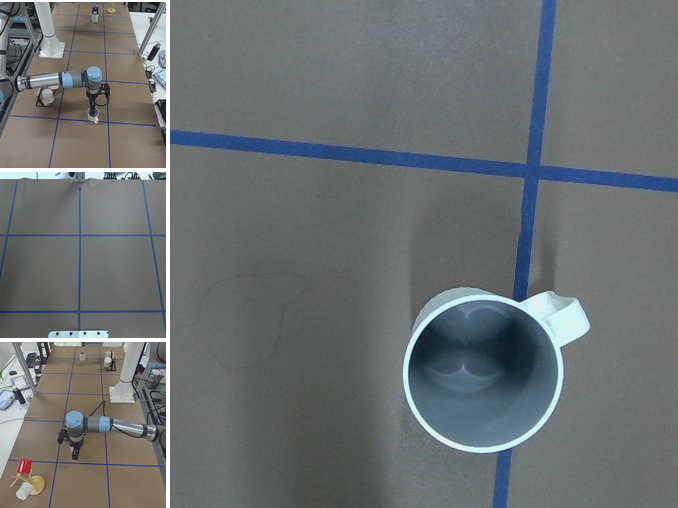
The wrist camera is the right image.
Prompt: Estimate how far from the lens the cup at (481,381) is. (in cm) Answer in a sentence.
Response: In this image, the depth of the cup at (481,381) is roughly 34.9 centimetres.

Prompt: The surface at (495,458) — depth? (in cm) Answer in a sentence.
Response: The z-distance from the camera to the surface at (495,458) is 35.4 centimetres.

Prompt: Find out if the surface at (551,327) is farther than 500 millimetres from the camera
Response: Nope.

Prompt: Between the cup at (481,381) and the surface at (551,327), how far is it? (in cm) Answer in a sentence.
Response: The direct distance between the surface at (551,327) and the cup at (481,381) works out to 9.4 centimetres.

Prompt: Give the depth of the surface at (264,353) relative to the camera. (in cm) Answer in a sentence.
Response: The camera is separated from the surface at (264,353) by 35.1 centimetres.

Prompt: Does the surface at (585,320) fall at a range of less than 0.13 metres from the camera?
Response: Nope.

